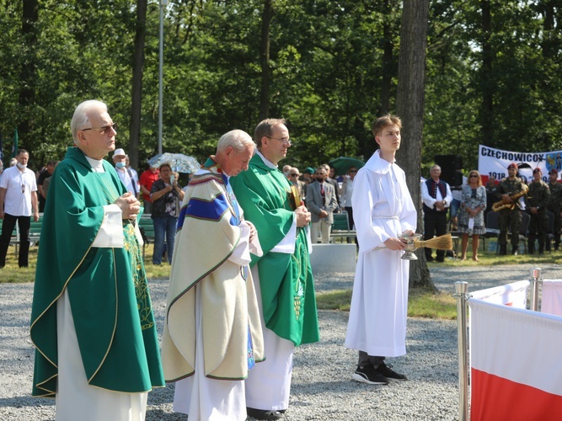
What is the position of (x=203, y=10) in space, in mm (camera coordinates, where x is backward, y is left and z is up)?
(-37034, 3309, 8542)

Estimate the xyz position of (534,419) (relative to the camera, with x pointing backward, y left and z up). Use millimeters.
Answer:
(-4148, -1208, -998)

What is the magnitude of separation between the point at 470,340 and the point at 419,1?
26.7ft

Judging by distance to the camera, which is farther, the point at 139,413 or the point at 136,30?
the point at 136,30

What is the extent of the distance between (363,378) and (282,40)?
2852cm

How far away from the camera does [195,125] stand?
41.3m

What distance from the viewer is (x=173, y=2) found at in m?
36.8

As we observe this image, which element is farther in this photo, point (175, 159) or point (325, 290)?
point (175, 159)

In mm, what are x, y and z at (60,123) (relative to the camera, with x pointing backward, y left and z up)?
(-29697, 7568, 2990)

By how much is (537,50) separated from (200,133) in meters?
15.6

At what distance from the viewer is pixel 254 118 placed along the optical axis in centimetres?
3868

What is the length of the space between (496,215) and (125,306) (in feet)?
60.1

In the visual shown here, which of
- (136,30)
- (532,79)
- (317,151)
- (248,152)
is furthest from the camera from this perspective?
(317,151)

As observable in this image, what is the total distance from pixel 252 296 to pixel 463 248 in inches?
528

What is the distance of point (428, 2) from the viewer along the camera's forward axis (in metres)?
12.1

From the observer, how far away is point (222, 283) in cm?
526

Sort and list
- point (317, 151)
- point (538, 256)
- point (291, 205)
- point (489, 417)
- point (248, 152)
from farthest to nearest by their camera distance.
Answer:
point (317, 151) → point (538, 256) → point (291, 205) → point (248, 152) → point (489, 417)

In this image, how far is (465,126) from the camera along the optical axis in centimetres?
4021

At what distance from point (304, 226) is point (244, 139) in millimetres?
1276

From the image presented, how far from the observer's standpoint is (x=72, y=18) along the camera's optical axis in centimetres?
3076

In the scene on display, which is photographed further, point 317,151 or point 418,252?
point 317,151

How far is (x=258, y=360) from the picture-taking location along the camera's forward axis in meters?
5.66

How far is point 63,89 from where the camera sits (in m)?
29.9
